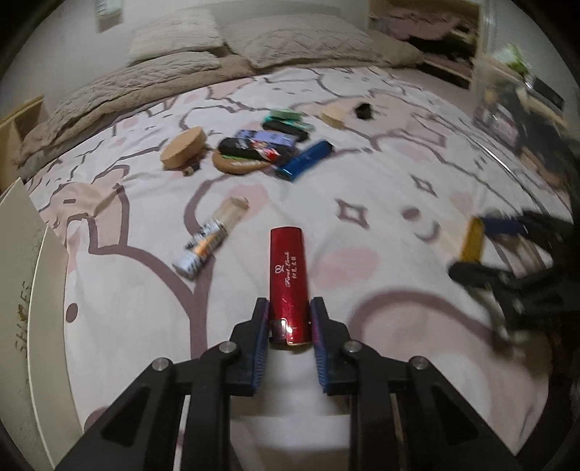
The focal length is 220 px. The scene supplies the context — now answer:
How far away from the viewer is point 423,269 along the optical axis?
13.5 centimetres

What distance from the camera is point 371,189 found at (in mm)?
189

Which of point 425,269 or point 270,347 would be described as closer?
point 270,347

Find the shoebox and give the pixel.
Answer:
(33, 290)

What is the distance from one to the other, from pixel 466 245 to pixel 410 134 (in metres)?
0.225

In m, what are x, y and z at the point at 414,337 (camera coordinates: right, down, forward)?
(0.074, 0.052, 0.107)

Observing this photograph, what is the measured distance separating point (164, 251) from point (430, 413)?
187mm

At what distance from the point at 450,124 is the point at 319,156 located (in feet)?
1.231

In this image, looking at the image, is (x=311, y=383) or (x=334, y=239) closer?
(x=311, y=383)

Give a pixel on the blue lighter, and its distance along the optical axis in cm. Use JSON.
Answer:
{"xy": [305, 161], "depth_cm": 20.7}

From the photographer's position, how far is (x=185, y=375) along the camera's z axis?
0.212ft

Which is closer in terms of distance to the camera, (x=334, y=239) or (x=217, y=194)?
(x=334, y=239)

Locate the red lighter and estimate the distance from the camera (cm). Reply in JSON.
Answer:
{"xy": [288, 279], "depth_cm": 12.6}

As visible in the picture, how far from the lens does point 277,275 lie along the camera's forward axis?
0.130m

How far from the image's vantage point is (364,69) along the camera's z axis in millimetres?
601

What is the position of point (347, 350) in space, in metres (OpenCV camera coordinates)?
(0.022, 0.038, 0.074)

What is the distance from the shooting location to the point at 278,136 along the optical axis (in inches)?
8.85

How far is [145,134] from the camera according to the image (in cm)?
32.3

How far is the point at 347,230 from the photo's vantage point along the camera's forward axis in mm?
159

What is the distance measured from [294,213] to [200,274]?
0.277 ft

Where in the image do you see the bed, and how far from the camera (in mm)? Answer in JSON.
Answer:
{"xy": [363, 188], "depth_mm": 189}
